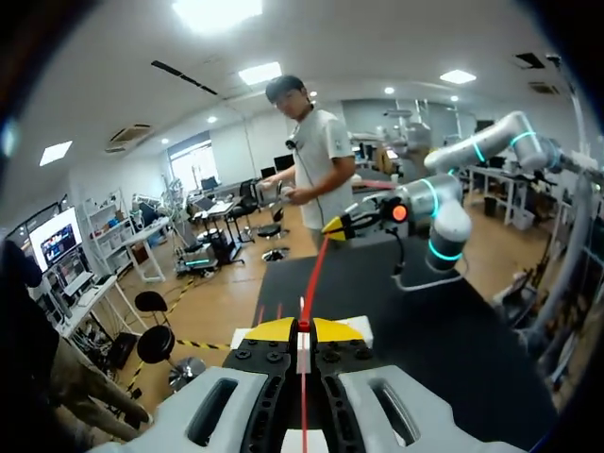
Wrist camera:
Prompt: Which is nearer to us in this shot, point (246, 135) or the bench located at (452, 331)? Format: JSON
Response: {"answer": "bench located at (452, 331)"}

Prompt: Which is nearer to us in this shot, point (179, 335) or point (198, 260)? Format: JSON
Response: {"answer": "point (179, 335)"}

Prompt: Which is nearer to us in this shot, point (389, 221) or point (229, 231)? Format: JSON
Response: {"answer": "point (389, 221)"}

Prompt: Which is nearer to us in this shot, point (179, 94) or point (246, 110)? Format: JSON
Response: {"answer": "point (179, 94)"}

